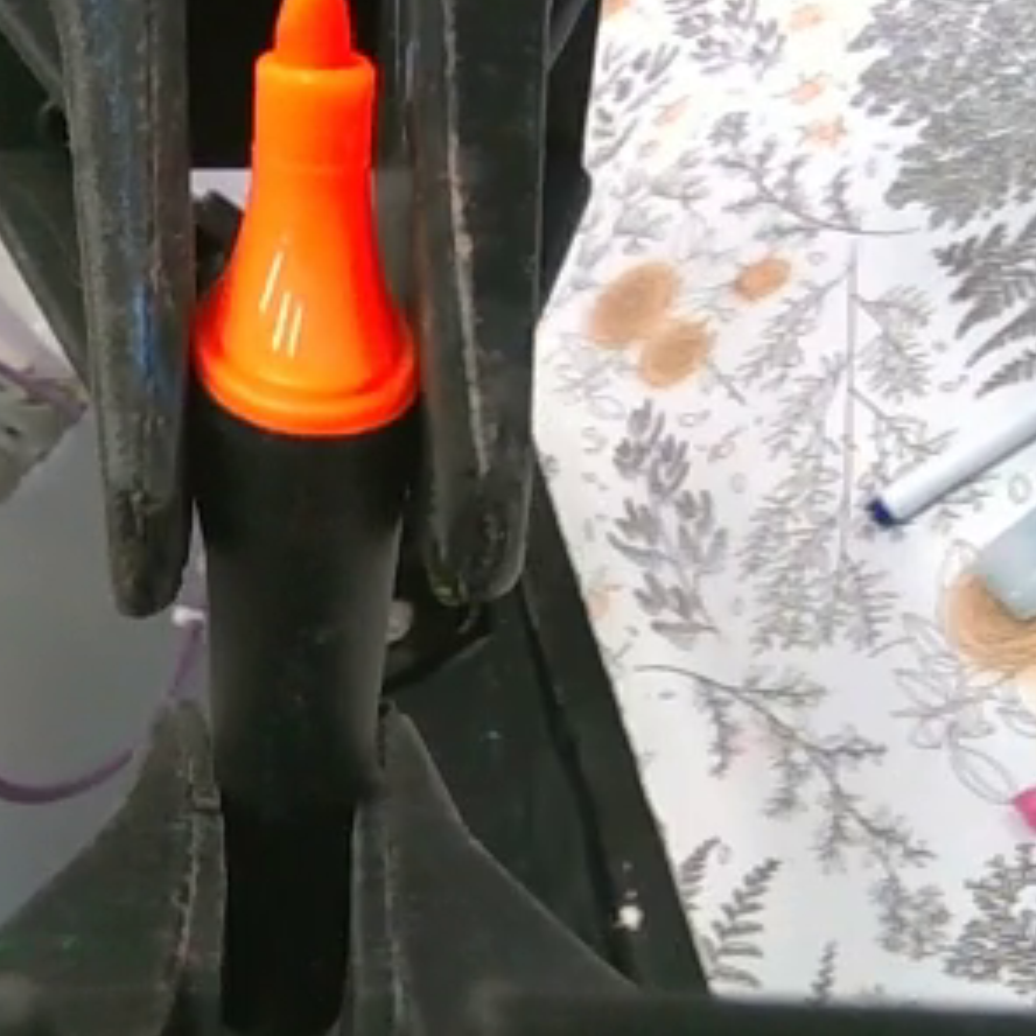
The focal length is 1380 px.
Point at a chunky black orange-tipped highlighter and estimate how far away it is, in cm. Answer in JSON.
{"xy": [302, 456], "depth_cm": 9.2}
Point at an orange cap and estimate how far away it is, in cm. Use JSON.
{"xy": [302, 344], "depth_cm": 9.1}
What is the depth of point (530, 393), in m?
0.093
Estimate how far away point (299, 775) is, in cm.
11.2
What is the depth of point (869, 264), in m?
0.449
